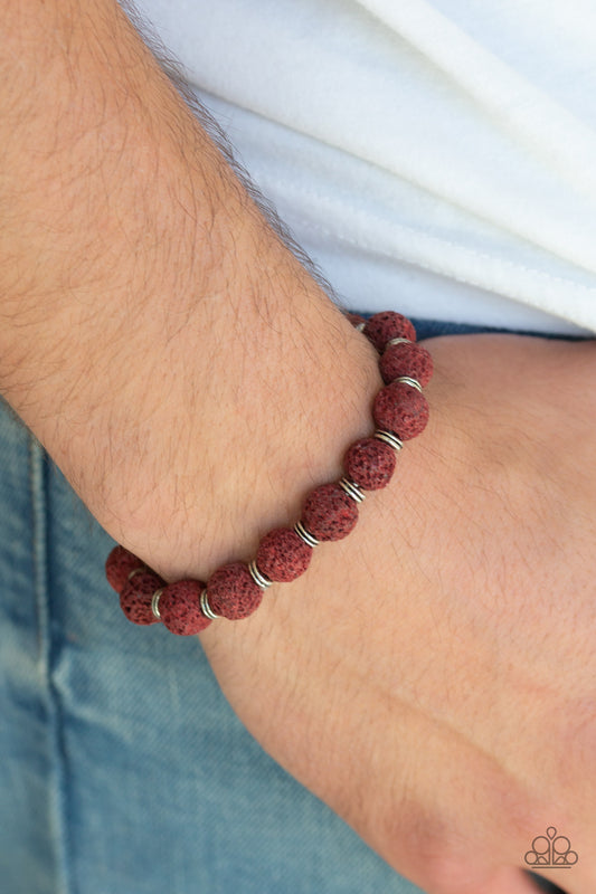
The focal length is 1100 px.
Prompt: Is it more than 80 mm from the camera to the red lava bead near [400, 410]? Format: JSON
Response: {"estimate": true}

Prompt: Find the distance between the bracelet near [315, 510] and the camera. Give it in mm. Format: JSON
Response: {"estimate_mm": 193}

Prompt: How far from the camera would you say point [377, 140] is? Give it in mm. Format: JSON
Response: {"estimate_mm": 206}

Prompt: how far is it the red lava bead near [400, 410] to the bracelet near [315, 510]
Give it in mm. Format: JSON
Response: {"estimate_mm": 23}

